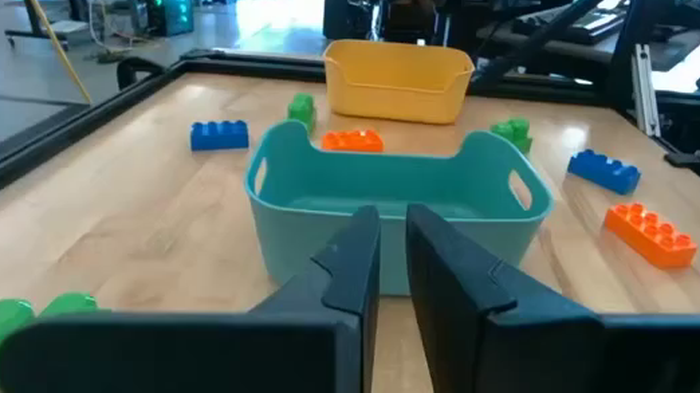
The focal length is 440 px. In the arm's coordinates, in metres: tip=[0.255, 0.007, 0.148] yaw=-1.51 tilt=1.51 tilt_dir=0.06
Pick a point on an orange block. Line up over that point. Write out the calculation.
Orange block: pixel (664, 246)
Going straight down, the gripper lands: below the picture
Offset right in the picture ≈ 0.248 m
Offset up in the picture ≈ 0.195 m
Picture right, in the arm's axes = (cos(yaw), sin(yaw)) = (cos(-1.51), sin(-1.51)) = (0.061, -0.998)
Picture up, in the arm's axes = (-sin(yaw), cos(yaw)) = (0.998, 0.061)
Move = offset right × picture right + offset up × picture up = 0.248 × (0.061, -0.998) + 0.195 × (0.998, 0.061) = (0.210, -0.236) m
New position = tip + move = (0.255, 0.007) + (0.210, -0.236) = (0.465, -0.229) m
Length of the move = √(0.210² + (-0.236)²) = 0.316 m
Already lined up (within 0.02 m)? 0.316 ≥ 0.02, so no
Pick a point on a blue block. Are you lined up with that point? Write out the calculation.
Blue block: pixel (610, 173)
Going straight down, the gripper lands: below the picture
Offset right in the picture ≈ 0.272 m
Offset up in the picture ≈ 0.320 m
Picture right, in the arm's axes = (cos(yaw), sin(yaw)) = (cos(-1.51), sin(-1.51)) = (0.061, -0.998)
Picture up, in the arm's axes = (-sin(yaw), cos(yaw)) = (0.998, 0.061)
Move = offset right × picture right + offset up × picture up = 0.272 × (0.061, -0.998) + 0.320 × (0.998, 0.061) = (0.336, -0.252) m
New position = tip + move = (0.255, 0.007) + (0.336, -0.252) = (0.591, -0.245) m
Length of the move = √(0.336² + (-0.252)²) = 0.420 m
Lined up (within 0.02 m)? 0.420 ≥ 0.02, so no
